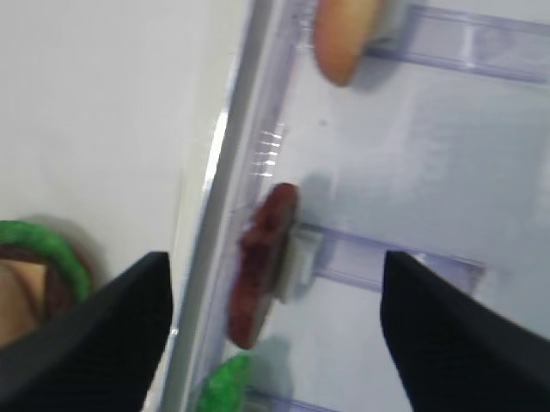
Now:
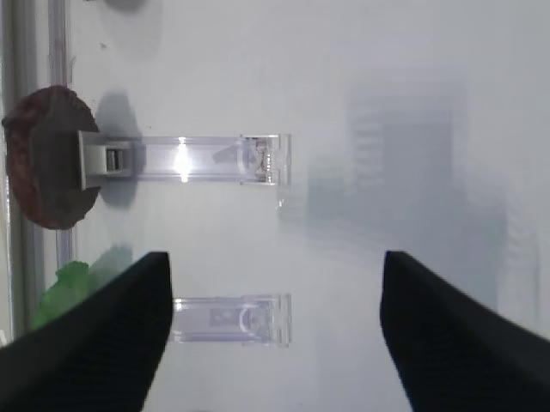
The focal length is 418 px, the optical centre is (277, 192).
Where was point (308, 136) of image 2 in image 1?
[535, 276]
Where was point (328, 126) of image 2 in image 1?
out of view
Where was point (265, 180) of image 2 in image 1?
hidden
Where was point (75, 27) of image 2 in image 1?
[290, 99]
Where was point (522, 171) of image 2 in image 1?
out of view
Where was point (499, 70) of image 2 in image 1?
out of view
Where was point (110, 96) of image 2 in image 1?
[311, 180]
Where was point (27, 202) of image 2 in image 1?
[243, 331]
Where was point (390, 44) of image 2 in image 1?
out of view
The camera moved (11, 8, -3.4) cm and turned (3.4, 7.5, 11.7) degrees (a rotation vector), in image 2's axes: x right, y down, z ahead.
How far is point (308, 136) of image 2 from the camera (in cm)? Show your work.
In image 1: (535, 276)
Lens distortion: small
Without the rotation = (535, 276) rotated by (-3.4, -7.5, -11.7) degrees = (480, 249)
Parallax in x = 480 − 308 = 172 px
Pixels from centre = 480 − 277 = 203 px
Depth = (focal length × move right − pixels from centre × move ahead) ÷ parallax = (418 × 11 − 203 × (-3.4)) ÷ 172 = (4598 − (-690.2)) ÷ 172 = 5288.2 ÷ 172 = 30.7 cm
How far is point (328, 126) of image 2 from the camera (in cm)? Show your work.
In image 1: out of view, so can't triangulate
Estimated depth ≈ 31.2 cm
